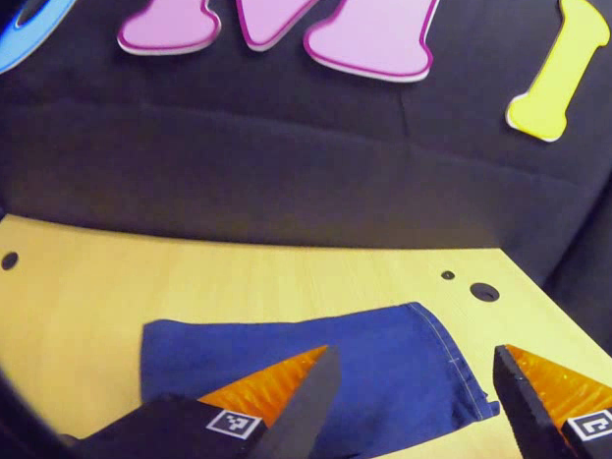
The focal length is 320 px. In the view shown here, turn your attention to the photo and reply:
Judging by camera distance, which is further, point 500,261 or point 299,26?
point 500,261

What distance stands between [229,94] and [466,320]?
0.466 metres

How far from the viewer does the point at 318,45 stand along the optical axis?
11.05 inches

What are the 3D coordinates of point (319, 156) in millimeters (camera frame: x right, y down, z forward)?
(14, -103, 387)

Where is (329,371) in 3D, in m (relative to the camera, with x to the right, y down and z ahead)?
(0.006, 0.076, 0.137)

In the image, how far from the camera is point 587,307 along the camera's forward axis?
53.1 centimetres

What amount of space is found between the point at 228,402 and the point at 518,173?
504 mm

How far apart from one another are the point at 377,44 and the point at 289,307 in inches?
15.06

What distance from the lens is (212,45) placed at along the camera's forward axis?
278 millimetres

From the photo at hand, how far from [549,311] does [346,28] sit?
1.937 ft

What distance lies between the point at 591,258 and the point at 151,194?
909mm

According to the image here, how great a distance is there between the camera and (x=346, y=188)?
42.4 cm

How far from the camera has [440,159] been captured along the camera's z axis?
0.389 metres

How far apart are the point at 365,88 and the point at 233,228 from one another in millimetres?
297

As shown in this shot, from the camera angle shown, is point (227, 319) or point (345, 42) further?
point (227, 319)

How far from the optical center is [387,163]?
1.292 ft

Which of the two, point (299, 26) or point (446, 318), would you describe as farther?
point (446, 318)

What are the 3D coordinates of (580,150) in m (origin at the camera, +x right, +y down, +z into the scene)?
(0.456, -0.155, 0.368)

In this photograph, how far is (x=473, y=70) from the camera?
11.72 inches

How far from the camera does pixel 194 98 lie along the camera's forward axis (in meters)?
0.323

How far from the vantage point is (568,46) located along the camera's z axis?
0.250 meters
